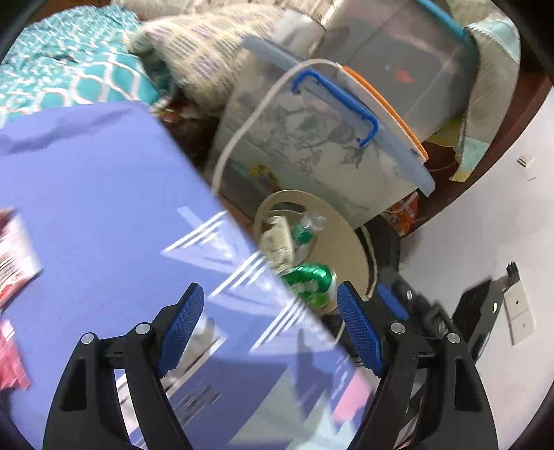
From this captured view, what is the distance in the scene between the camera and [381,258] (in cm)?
73.8

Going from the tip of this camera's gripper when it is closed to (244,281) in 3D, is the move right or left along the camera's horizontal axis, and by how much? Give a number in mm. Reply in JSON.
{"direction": "left", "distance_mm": 27}

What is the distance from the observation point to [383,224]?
0.890 m

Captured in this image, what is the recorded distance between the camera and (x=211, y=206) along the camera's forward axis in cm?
24.4

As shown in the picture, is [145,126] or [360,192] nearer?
[145,126]

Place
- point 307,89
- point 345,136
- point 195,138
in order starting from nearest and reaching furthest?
point 307,89 → point 345,136 → point 195,138

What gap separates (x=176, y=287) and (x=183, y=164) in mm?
175

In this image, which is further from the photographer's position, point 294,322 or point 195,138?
point 195,138

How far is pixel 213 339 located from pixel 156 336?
0.106 m

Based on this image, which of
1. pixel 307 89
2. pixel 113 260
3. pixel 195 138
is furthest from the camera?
pixel 195 138

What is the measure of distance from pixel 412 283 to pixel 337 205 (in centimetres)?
73.9

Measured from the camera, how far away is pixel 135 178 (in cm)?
21.0

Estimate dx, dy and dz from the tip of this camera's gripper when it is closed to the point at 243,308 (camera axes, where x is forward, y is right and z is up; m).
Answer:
(0.058, -0.026, -0.036)

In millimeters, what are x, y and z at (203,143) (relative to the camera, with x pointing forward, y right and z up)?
(492, -174, 229)

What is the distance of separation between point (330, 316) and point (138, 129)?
62.3cm

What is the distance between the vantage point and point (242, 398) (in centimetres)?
13.7

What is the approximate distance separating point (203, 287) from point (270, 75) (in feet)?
1.183

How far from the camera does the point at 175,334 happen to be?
0.242 feet

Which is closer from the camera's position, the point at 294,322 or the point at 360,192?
the point at 294,322

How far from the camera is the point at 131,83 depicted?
1.067ft

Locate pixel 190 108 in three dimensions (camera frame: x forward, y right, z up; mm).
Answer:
(464, -214, 329)

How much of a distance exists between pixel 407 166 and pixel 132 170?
0.421 metres

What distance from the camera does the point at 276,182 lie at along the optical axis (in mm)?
444

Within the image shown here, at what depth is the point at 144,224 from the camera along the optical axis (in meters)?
0.187

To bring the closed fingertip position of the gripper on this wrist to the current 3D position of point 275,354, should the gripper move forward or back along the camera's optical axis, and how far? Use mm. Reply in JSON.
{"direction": "forward", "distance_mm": 44}

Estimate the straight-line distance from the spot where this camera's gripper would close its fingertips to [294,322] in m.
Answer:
0.093

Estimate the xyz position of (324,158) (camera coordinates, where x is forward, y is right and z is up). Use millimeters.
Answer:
(364, 96, 137)
